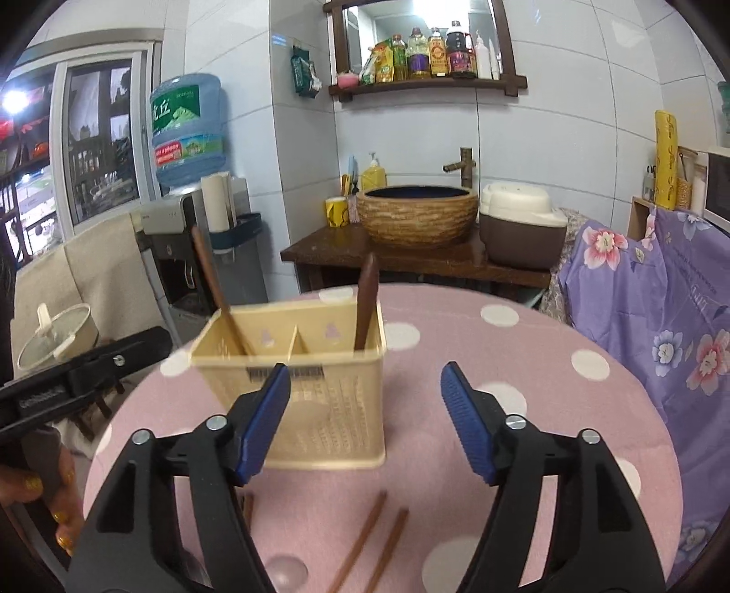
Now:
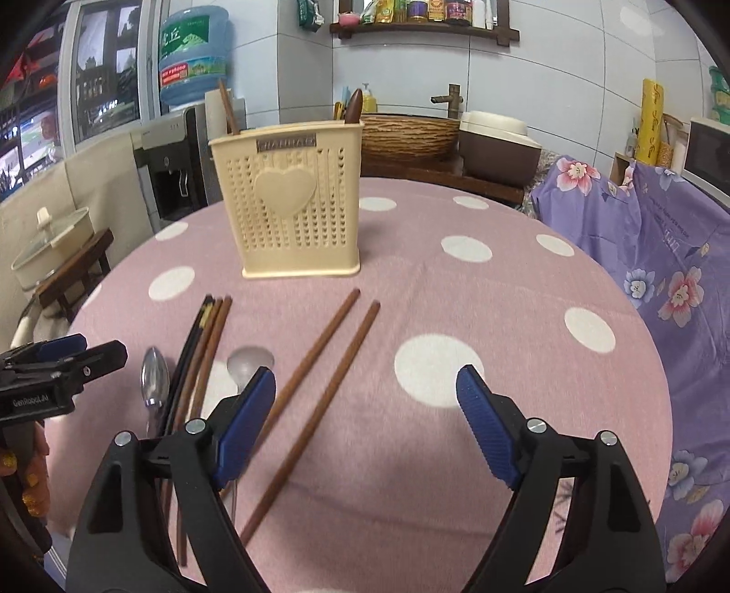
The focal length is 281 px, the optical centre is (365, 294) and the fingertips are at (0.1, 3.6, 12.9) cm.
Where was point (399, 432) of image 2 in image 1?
out of view
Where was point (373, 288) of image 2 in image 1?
[401, 485]
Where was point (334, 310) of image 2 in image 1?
[361, 516]
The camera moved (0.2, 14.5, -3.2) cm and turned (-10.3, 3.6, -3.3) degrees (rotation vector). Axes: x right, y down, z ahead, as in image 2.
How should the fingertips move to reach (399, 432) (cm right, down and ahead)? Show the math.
In image 1: out of view, so can't triangulate
Depth by eye ≈ 16.3 cm
Right of the camera ≈ 2.2 cm
Down from the camera ≈ 8.8 cm
Offset = (right, down, depth) − fingertips = (2.2, 8.8, 16.3) − (0.1, 3.6, 12.9) = (2.1, 5.2, 3.4) cm
Would closing now pinch that exact spot? no
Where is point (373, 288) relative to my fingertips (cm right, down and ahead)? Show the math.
In image 1: (401, 485)
Lens distortion: too large to triangulate
Depth by eye ≈ 28.0 cm
Right of the camera = (x − centre x) × depth ÷ focal length = (373 − 365) × 28.0 ÷ 281 = 0.8 cm
Down from the camera = (y − centre y) × depth ÷ focal length = (288 − 294) × 28.0 ÷ 281 = -0.6 cm
Offset = (right, down, depth) − fingertips = (0.8, -0.6, 28.0) − (0.1, 3.6, 12.9) = (0.7, -4.2, 15.1) cm
Would closing now pinch that exact spot? no
